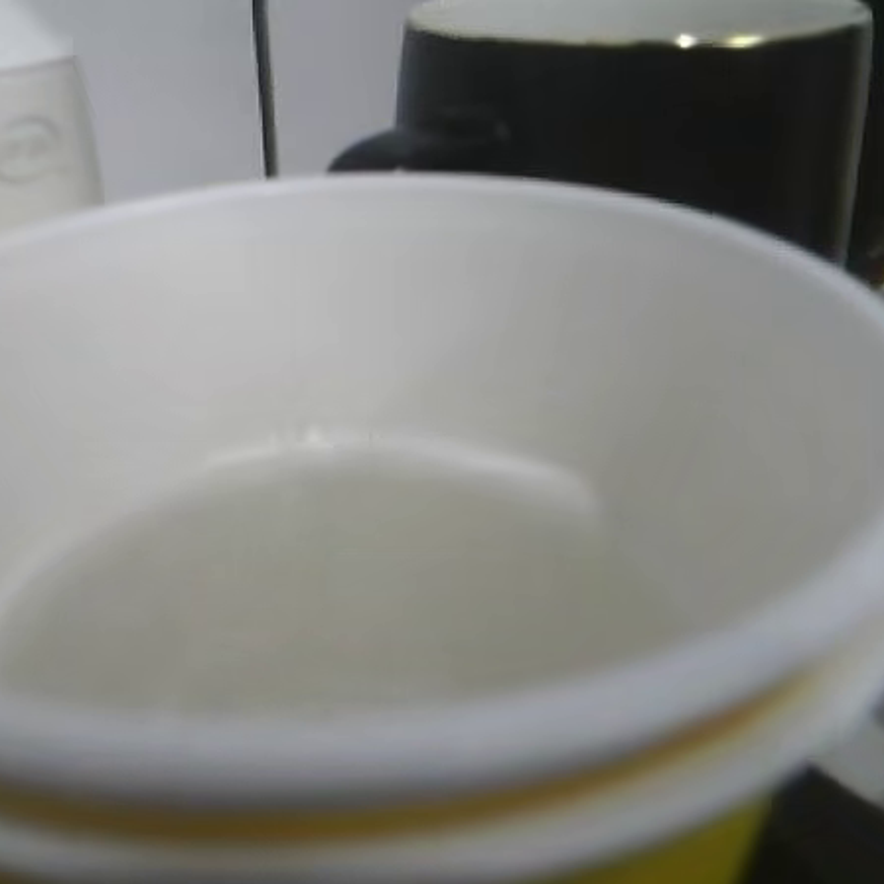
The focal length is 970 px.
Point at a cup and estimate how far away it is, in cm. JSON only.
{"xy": [721, 107], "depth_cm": 14.8}
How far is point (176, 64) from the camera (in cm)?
30.2
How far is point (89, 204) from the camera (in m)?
0.121
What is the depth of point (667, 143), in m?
0.149
